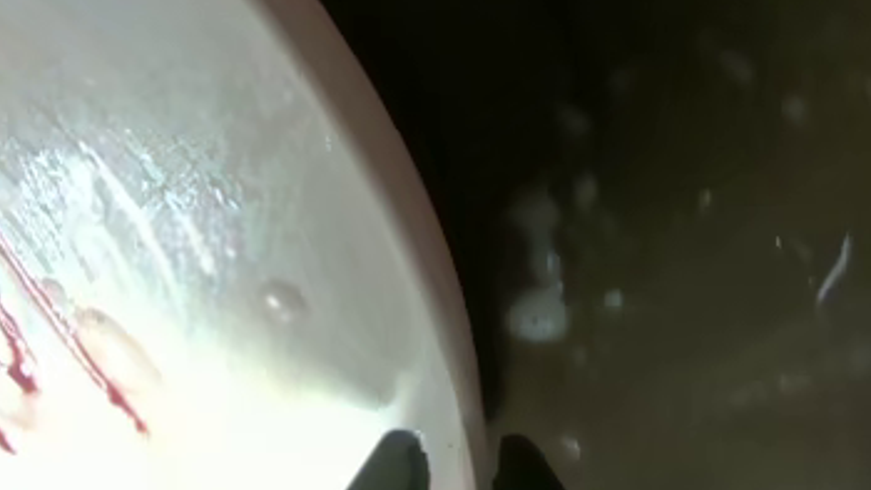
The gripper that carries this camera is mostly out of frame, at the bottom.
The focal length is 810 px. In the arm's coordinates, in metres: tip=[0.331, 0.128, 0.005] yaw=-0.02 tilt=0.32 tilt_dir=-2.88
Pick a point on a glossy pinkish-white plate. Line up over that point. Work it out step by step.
Glossy pinkish-white plate: pixel (65, 327)
Going straight down, the gripper lands at: (467, 432)
Offset right in the image ≈ -0.061 m
Offset up in the image ≈ 0.000 m
Image right, in the arm's axes = (cos(yaw), sin(yaw)) = (cos(-0.02), sin(-0.02)) = (1.000, -0.020)
Image up, in the arm's axes = (-sin(yaw), cos(yaw)) = (0.020, 1.000)
Move = offset right × image right + offset up × image up = -0.061 × (1.000, -0.020) + 0.000 × (0.020, 1.000) = (-0.061, 0.001) m
New position = tip + move = (0.331, 0.128) + (-0.061, 0.001) = (0.270, 0.129) m
Length of the move = √((-0.061)² + 0.001²) = 0.061 m
Lined up already (within 0.02 m)? 0.061 ≥ 0.02, so no
